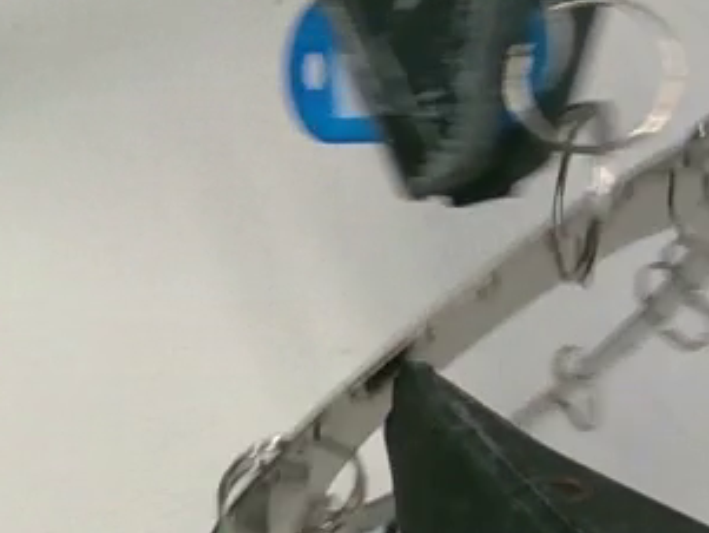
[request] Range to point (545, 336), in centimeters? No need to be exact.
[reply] approximately 43 cm
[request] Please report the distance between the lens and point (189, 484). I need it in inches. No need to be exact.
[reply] approximately 16 in
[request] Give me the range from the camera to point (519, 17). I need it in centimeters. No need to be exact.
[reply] approximately 12 cm
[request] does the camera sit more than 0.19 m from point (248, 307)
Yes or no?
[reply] yes
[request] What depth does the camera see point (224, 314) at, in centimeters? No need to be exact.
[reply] approximately 46 cm
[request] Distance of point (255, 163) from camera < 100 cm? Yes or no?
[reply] yes
